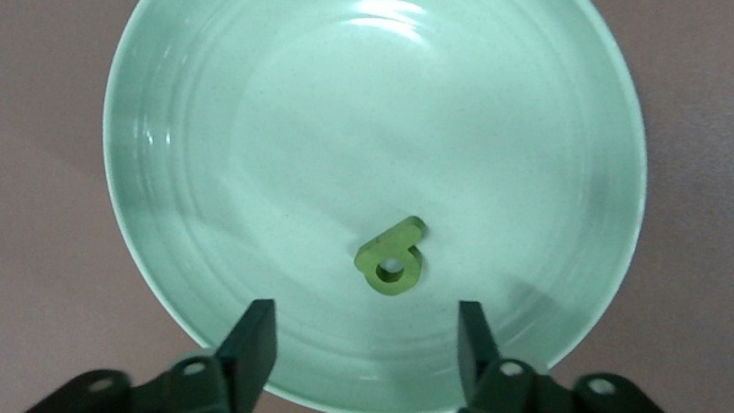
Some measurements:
With respect to the fingers, the green plate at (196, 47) is located on the left.
In the camera picture, the vertical way to aim at the green plate is up.
The along-axis distance from the fingertips to the green plate works out to 1.1 inches.
